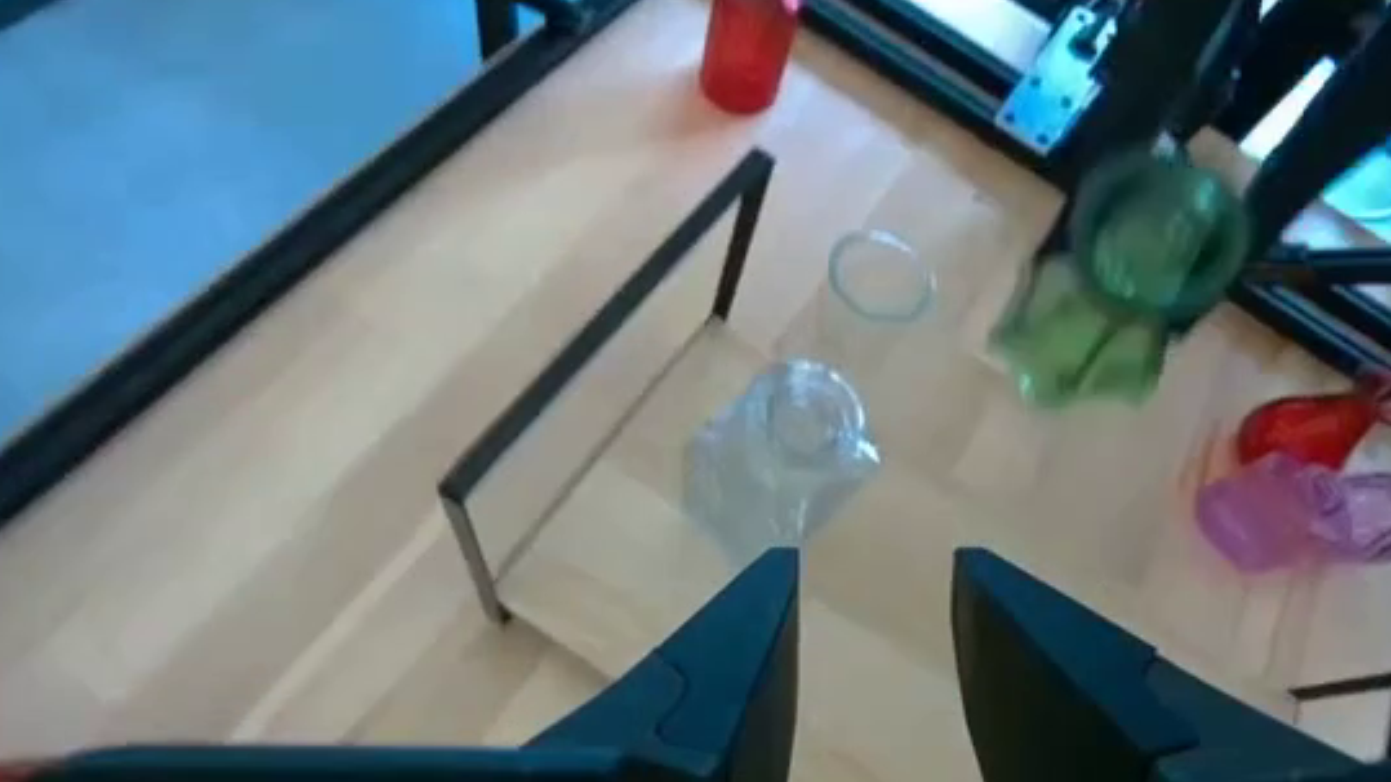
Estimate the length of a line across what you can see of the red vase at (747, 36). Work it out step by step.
Physical span ≈ 5.7 cm
Endpoints: (709, 29), (790, 44)
Span in the image = √((790 − 709)² + (44 − 29)²) = 82 px
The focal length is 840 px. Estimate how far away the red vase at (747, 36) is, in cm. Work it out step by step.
Depth = focal length × physical span ÷ span in the image = 840 × 5.7 ÷ 82 = 58.4 cm
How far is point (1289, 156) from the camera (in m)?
0.175
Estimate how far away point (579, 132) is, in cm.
57.2
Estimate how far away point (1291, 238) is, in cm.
66.0
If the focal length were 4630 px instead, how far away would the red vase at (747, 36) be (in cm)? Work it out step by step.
Depth = focal length × physical span ÷ span in the image = 4630 × 5.7 ÷ 82 = 321.8 cm
